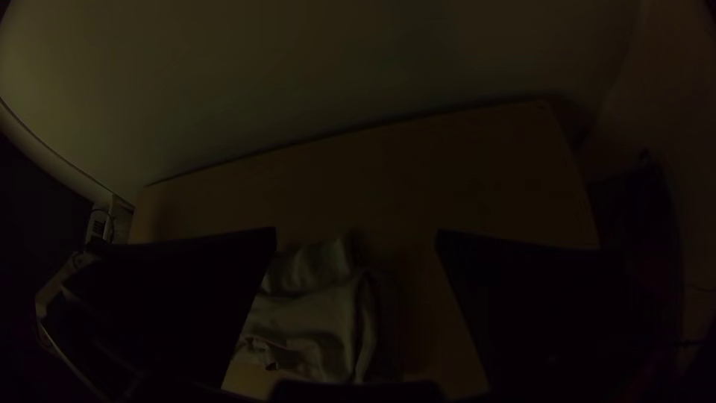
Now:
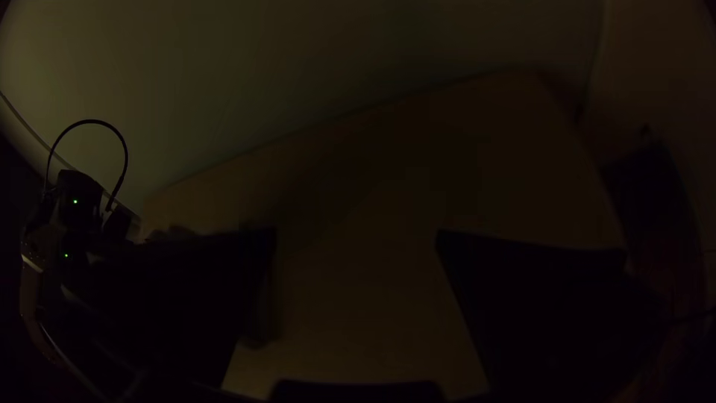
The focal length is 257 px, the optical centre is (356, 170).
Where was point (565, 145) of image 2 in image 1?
[569, 196]
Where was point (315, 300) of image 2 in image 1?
[313, 326]
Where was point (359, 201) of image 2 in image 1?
[359, 234]
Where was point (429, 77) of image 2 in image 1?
[440, 98]
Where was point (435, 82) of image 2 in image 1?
[445, 103]
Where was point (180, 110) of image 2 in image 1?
[171, 115]
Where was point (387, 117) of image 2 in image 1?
[392, 141]
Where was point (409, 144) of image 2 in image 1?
[413, 177]
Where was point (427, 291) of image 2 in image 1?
[418, 329]
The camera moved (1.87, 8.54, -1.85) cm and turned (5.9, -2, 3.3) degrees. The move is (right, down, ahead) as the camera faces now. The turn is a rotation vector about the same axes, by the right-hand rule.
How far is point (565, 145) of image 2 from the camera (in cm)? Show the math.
Same point in image 1: (569, 196)
Lens distortion: too large to triangulate
Depth by eye ≈ 28.6 cm
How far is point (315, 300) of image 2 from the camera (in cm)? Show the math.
Same point in image 1: (313, 326)
Lens distortion: too large to triangulate
Depth by eye ≈ 32.0 cm
